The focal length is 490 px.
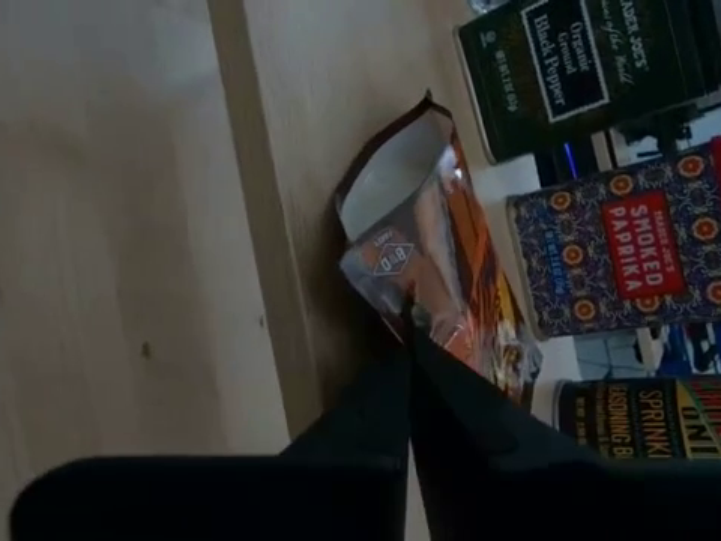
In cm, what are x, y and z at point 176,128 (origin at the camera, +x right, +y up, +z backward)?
(-9.8, 7.5, -25.7)

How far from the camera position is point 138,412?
21.2 centimetres

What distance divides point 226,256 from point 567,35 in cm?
19.2

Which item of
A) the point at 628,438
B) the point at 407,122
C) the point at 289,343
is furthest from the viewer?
the point at 628,438

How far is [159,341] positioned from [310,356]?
15.0 centimetres

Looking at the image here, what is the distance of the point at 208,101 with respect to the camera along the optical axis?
0.278m

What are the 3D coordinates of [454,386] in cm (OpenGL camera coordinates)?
(1.5, -1.9, -7.8)

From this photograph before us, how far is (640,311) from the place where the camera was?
0.597 feet

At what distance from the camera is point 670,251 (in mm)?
173

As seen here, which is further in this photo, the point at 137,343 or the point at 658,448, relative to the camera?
the point at 137,343

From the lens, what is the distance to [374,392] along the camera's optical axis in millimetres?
75

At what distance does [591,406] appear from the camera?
20.3cm

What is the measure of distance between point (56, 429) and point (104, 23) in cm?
18.8

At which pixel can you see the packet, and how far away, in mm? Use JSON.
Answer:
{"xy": [439, 271], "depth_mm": 118}

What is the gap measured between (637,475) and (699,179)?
0.555 ft

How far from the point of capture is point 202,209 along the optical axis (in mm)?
260

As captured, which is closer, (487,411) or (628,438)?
(487,411)

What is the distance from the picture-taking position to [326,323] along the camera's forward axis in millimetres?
107
